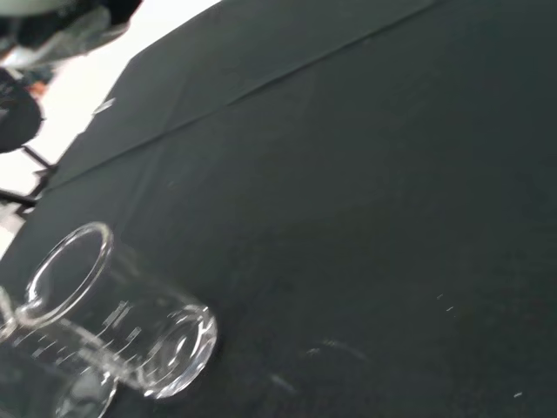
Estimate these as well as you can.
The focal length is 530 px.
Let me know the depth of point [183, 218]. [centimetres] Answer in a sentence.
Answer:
The range from the camera to point [183, 218] is 45.8 centimeters.
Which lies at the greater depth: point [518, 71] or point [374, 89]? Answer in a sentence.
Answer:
Of point [518, 71] and point [374, 89], the more remote from the camera is point [374, 89].
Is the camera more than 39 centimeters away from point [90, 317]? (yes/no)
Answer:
no
